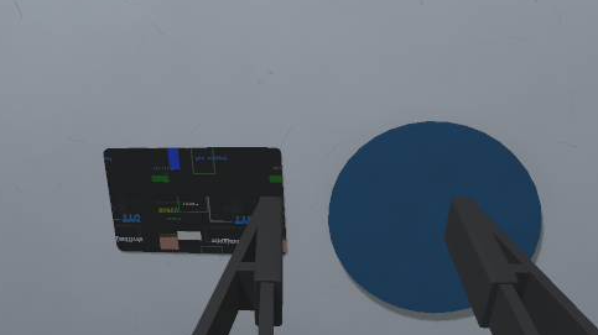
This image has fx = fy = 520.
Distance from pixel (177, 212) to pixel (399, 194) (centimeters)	10.4
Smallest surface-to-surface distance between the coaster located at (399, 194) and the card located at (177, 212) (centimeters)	2.0
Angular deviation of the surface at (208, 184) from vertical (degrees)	90
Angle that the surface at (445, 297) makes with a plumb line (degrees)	90
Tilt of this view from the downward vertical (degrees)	21
